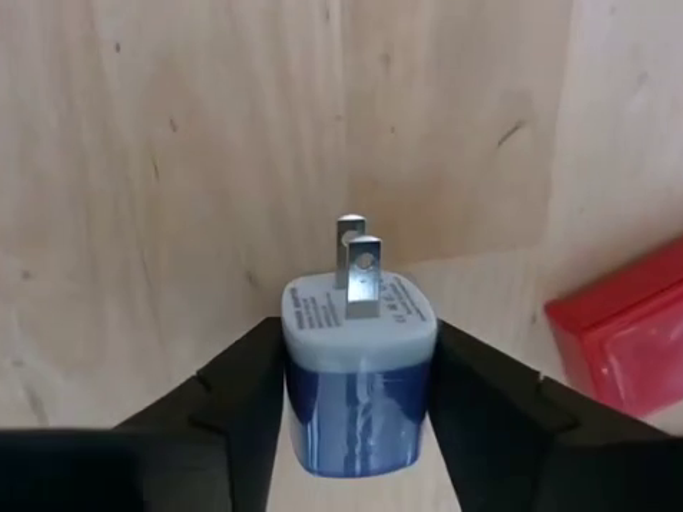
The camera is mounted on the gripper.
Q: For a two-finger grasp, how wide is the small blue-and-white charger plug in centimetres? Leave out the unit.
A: 2.8
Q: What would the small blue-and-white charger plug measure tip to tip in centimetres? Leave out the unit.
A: 5.3
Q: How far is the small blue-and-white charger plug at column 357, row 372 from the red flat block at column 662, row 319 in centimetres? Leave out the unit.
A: 7.7
